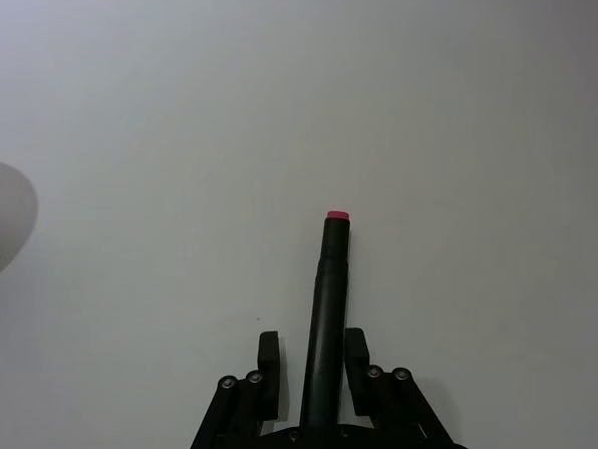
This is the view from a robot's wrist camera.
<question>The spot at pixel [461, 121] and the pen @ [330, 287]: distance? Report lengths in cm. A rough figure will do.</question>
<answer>In the real scene, the spot at pixel [461, 121] and the pen @ [330, 287] are separated by 13 cm, point to point.</answer>
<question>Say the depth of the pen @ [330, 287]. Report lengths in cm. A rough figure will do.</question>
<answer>The pen @ [330, 287] sits 17 cm from the camera.</answer>
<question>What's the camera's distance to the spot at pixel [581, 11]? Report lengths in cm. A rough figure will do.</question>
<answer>From where the picture was taken, the spot at pixel [581, 11] is about 27 cm away.</answer>
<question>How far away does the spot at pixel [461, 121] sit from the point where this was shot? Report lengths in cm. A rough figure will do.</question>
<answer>The distance from the camera to the spot at pixel [461, 121] is 22 cm.</answer>
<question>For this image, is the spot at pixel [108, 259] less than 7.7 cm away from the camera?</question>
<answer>No</answer>
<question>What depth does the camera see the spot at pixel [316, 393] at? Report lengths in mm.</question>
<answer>From the viewpoint of this photo, the spot at pixel [316, 393] is 149 mm away.</answer>
